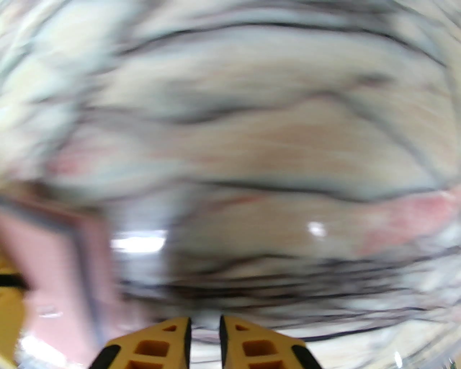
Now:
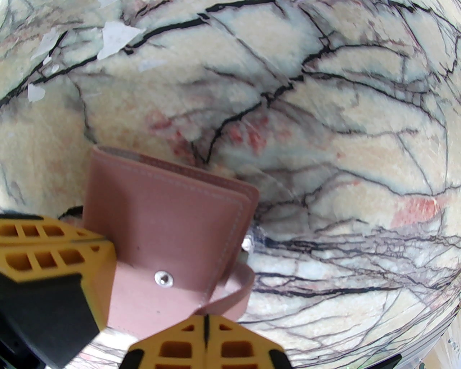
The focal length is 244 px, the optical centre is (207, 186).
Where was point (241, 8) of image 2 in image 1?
[53, 19]
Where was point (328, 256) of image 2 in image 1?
[237, 304]
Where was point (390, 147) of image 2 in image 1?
[324, 121]
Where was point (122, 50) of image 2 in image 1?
out of view
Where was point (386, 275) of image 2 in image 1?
[366, 316]
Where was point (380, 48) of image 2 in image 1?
out of view
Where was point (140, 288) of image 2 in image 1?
[39, 317]
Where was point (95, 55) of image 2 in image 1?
out of view
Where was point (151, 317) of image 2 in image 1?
[59, 344]
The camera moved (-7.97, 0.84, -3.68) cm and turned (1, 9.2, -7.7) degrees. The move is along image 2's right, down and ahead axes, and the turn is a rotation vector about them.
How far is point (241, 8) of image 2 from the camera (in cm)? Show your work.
Same point in image 1: (53, 19)
Lens distortion: too large to triangulate
Estimated depth ≈ 9.1 cm
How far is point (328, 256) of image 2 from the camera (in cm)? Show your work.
Same point in image 1: (237, 304)
Lens distortion: too large to triangulate
Estimated depth ≈ 12.5 cm
